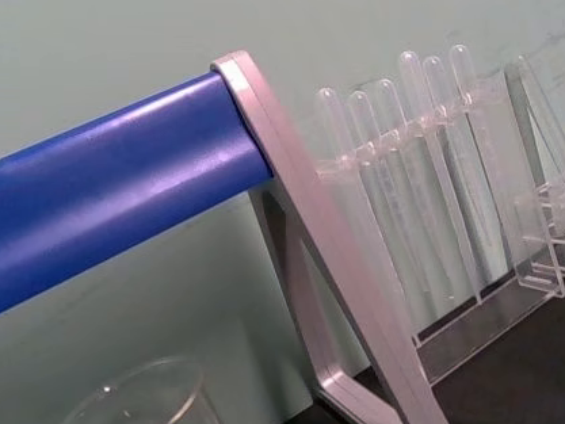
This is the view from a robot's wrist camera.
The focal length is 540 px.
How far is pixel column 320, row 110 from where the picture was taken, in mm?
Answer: 507 mm
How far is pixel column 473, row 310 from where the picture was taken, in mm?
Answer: 532 mm
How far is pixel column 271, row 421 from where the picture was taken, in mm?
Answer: 511 mm
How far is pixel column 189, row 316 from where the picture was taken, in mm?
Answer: 472 mm
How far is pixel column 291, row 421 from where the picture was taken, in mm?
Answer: 485 mm
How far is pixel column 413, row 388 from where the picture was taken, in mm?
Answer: 341 mm
